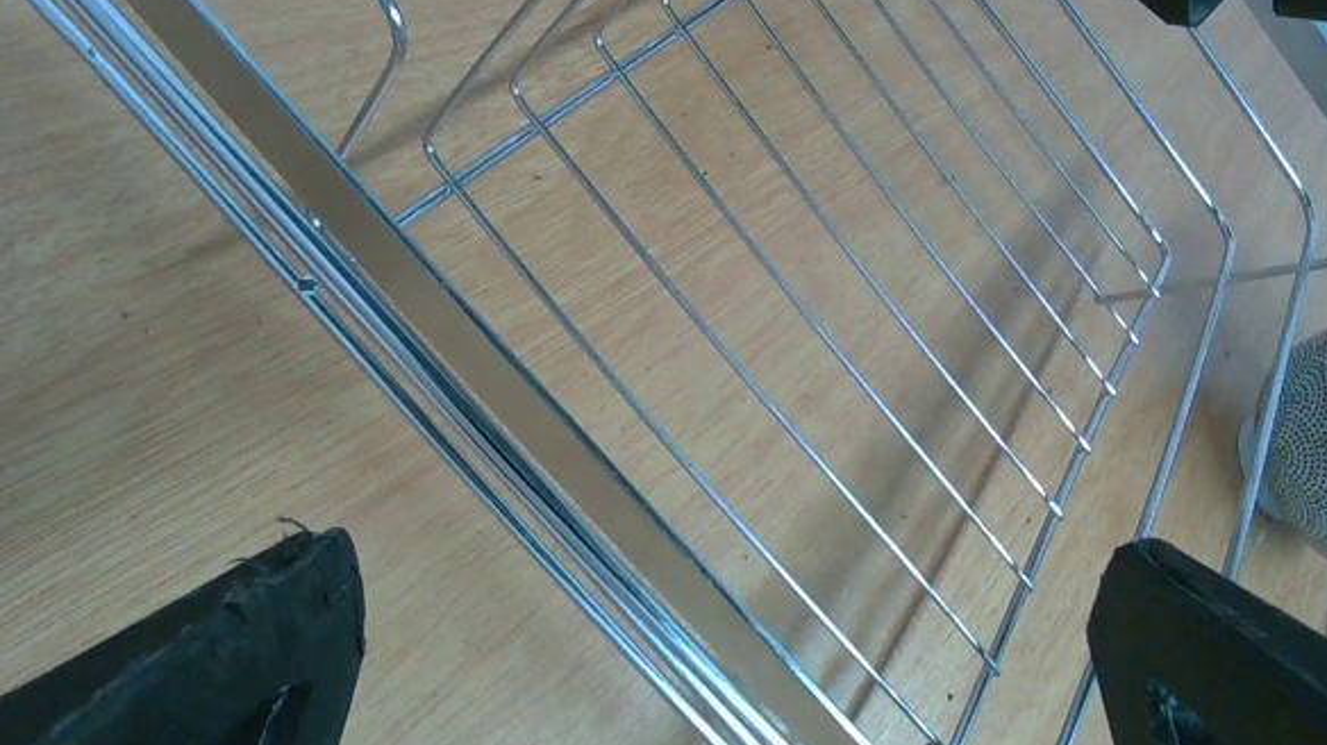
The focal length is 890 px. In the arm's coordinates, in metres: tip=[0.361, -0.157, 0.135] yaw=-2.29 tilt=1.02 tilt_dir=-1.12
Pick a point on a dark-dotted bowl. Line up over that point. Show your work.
Dark-dotted bowl: pixel (1314, 444)
Going straight down, the gripper lands at: (409, 636)
Gap right in the picture ≈ 0.328 m
Gap up in the picture ≈ 0.084 m
Picture right, in the arm's axes = (cos(yaw), sin(yaw)) = (cos(-2.29), sin(-2.29)) = (-0.659, -0.752)
Picture up, in the arm's axes = (-sin(yaw), cos(yaw)) = (0.752, -0.659)
Move = gap right × picture right + gap up × picture up = 0.328 × (-0.659, -0.752) + 0.084 × (0.752, -0.659) = (-0.153, -0.302) m
Target = tip + move = (0.361, -0.157) + (-0.153, -0.302) = (0.208, -0.459) m
Length of the move = √((-0.153)² + (-0.302)²) = 0.339 m
Lined up before the move (within 0.02 m)? 0.339 ≥ 0.02, so no
